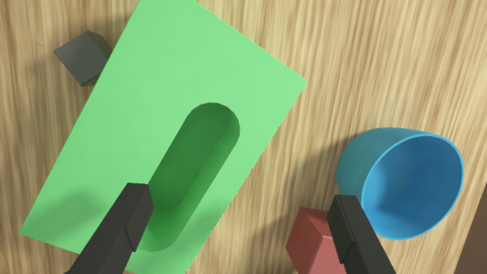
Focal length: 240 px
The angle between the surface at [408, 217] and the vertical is 4°.
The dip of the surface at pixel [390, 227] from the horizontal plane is 88°.
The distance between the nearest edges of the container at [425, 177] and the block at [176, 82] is 9.0 centimetres.
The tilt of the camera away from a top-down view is 17°.
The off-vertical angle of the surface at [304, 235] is 0°.
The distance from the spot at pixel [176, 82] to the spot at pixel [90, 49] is 7.0 centimetres.
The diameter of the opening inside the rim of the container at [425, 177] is 9.5 centimetres.
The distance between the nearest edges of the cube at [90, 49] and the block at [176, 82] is 0.6 centimetres.
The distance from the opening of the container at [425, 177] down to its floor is 4.3 centimetres.
